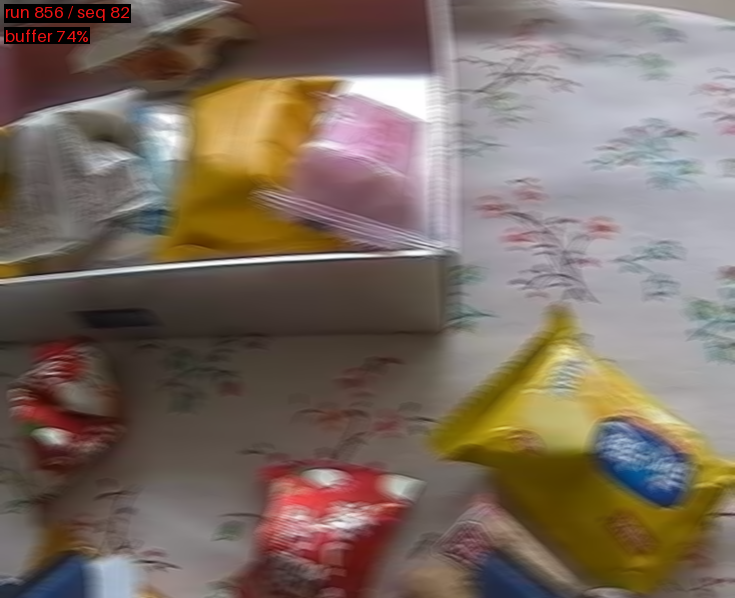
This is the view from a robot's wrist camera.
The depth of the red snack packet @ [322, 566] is 16.8 centimetres.
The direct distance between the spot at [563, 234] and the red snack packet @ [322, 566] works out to 16.1 centimetres.
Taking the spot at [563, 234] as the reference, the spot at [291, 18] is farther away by 7.4 centimetres.
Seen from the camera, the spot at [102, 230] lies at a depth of 25.7 centimetres.
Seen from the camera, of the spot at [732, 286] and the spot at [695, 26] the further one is the spot at [695, 26].
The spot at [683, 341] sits 23.0 centimetres from the camera.
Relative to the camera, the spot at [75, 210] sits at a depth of 24.8 centimetres.
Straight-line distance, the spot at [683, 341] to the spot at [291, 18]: 24.6 centimetres.
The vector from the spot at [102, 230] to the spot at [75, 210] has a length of 1.4 centimetres.
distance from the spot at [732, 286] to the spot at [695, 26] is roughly 18.0 centimetres
